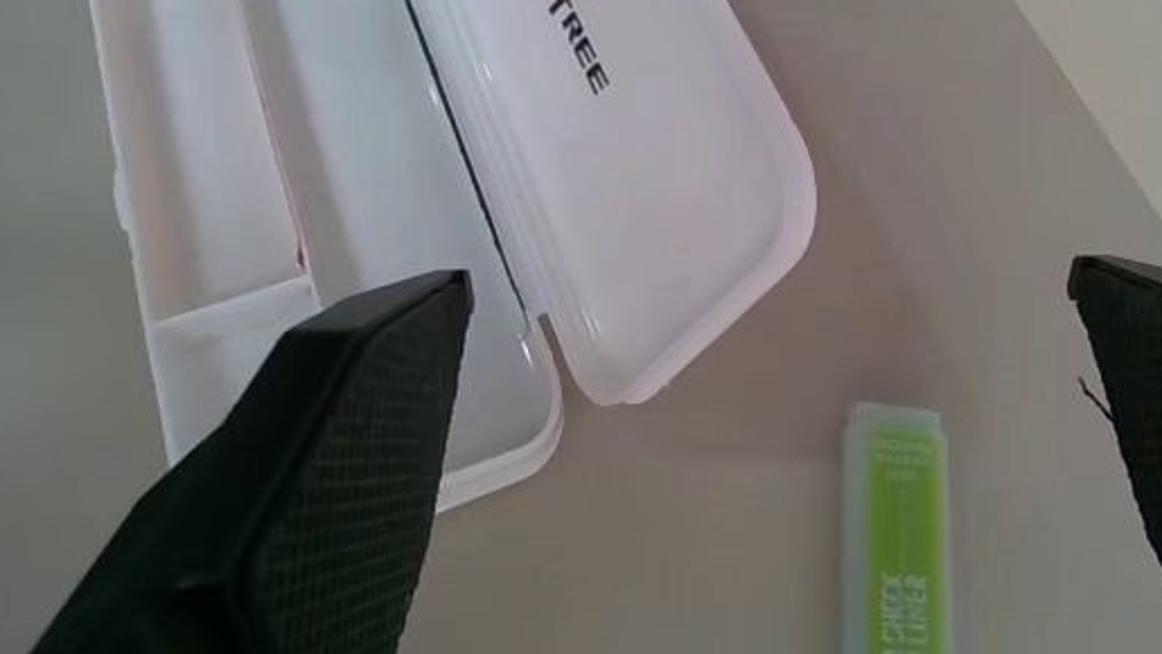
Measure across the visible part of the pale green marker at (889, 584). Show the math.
Physical size ~ 2.5 cm
Edge pixels: (840, 584), (951, 584)
Apparent size = 951 - 840 = 111 px
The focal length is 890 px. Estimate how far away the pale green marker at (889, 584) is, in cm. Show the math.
Distance from the camera = focal length * physical size / apparent size = 890 * 2.5 / 111 = 20.0 cm
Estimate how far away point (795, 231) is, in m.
0.152
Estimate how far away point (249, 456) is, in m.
0.062
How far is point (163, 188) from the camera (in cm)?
24.2
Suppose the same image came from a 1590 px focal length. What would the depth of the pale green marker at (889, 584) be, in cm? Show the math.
Distance from the camera = focal length * physical size / apparent size = 1590 * 2.5 / 111 = 35.8 cm
